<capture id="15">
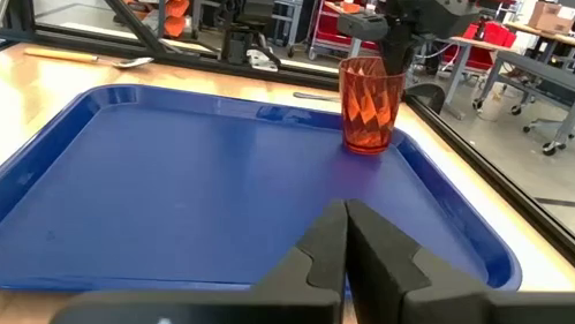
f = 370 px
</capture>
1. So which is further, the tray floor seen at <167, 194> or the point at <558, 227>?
The point at <558, 227> is deeper.
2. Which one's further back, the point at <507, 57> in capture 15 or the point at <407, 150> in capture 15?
The farther one is the point at <507, 57> in capture 15.
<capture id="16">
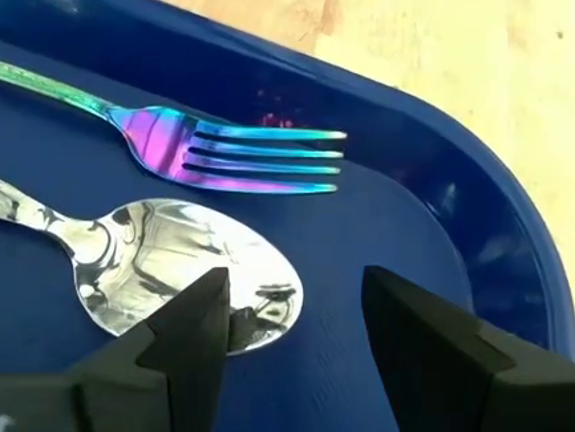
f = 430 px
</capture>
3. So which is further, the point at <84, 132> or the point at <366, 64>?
The point at <366, 64> lies farther out.
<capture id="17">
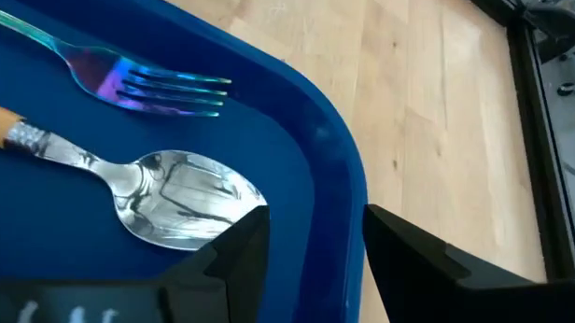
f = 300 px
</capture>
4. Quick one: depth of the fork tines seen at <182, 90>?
Close to 13.8cm.
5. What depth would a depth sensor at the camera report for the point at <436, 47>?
I'd say 27.5cm.
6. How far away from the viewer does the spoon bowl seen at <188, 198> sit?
I'd say 12.8cm.
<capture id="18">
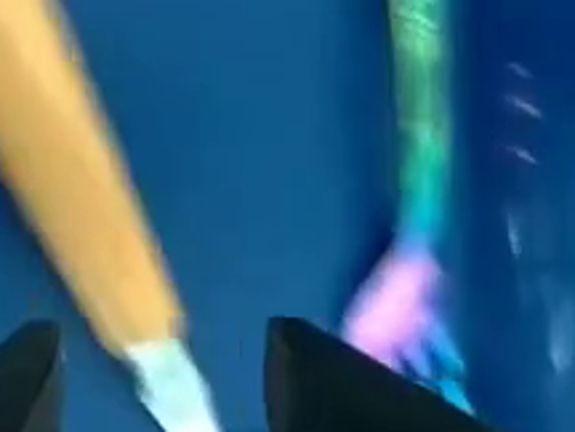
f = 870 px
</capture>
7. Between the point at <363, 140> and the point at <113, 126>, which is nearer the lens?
Going with the point at <113, 126>.
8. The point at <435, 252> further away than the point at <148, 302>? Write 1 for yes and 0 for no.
1
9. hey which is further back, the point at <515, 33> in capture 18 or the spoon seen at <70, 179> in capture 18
the point at <515, 33> in capture 18
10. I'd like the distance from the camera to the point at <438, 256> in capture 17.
I'd say 6.6cm.
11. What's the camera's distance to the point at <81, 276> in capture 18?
12.9cm from the camera.
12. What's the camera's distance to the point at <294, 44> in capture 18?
That's 14.2cm.
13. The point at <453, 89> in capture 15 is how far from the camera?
Depth: 354.3cm.
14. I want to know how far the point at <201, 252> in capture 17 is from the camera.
The depth is 6.9cm.
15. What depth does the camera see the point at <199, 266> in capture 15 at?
That's 28.4cm.
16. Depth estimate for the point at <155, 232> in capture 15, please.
I'd estimate 30.6cm.
